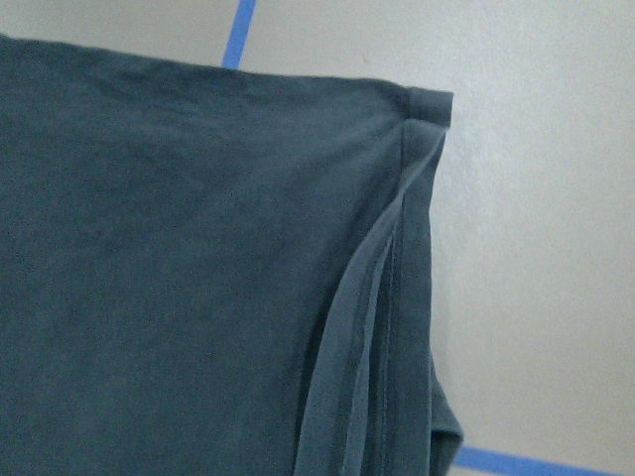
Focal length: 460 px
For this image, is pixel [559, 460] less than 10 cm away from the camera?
no

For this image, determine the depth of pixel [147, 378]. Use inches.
8.5

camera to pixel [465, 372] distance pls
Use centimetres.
23.4

